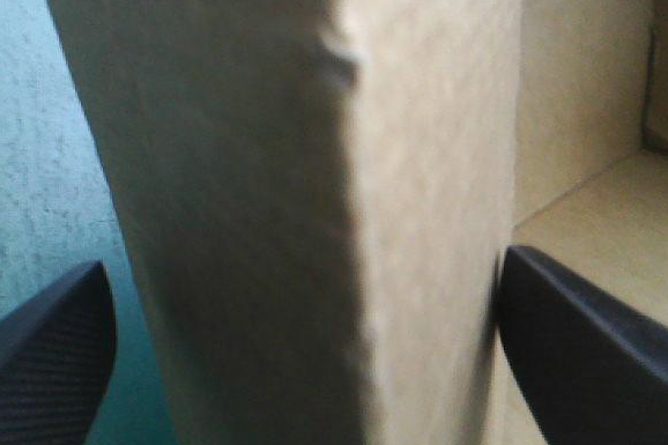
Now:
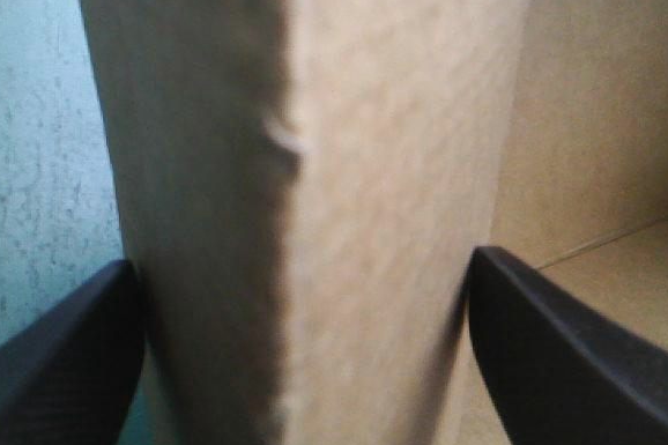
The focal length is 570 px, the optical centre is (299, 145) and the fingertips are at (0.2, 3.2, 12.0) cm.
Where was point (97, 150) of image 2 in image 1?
[75, 102]
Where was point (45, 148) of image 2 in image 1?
[24, 103]
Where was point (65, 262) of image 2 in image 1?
[58, 210]
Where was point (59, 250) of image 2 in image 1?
[51, 199]
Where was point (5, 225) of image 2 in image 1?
out of view
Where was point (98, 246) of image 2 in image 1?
[89, 193]
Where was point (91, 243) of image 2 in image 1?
[81, 190]
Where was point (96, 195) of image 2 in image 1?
[80, 145]
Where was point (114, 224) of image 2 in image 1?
[101, 171]
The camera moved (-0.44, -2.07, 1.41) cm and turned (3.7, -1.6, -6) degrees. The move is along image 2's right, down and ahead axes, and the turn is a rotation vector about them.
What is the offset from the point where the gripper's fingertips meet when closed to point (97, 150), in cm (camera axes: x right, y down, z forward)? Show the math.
Match in image 1: (75, 102)
Lens distortion: small
With the camera's turn undone = (75, 102) rotated by (-3.7, 1.6, 6) degrees = (98, 117)
Shift in y = 117 - 150 = -33 px
Pixels from centre = 117 - 145 = -28 px
Depth = (focal length × move down - pixels from centre × move ahead) / shift = (570 × (-2.07) - (-28) × 1.41) / (-33) = (-1179.9 - (-39.48)) / (-33) = -1140.42 / (-33) = 34.6 cm
Right of the camera ≈ -12.1 cm
Down from the camera ≈ 0.4 cm
From the fingertips = (right, down, depth) - fingertips = (-12.1, 0.4, 34.6) - (0.2, 3.2, 12.0) = (-12.3, -2.8, 22.6) cm
Between the fingers? no
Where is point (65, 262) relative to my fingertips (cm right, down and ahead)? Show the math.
Match in image 1: (58, 210)
Lens distortion: small
With the camera's turn undone = (58, 210) rotated by (-3.7, 1.6, 6) degrees = (67, 222)
Shift in y = 222 - 262 = -40 px
Pixels from centre = 222 - 145 = 77 px
Depth = (focal length × move down - pixels from centre × move ahead) / shift = (570 × (-2.07) - 77 × 1.41) / (-40) = (-1179.9 - 108.57) / (-40) = -1288.47 / (-40) = 32.2 cm
Right of the camera = (x - centre x) × depth / focal length = (65 - 299) × 32.2 / 570 = -13.2 cm
Down from the camera = (y - centre y) × depth / focal length = (262 - 145) × 32.2 / 570 = 6.6 cm
From the fingertips = (right, down, depth) - fingertips = (-13.2, 6.6, 32.2) - (0.2, 3.2, 12.0) = (-13.4, 3.4, 20.2) cm
Between the fingers? no
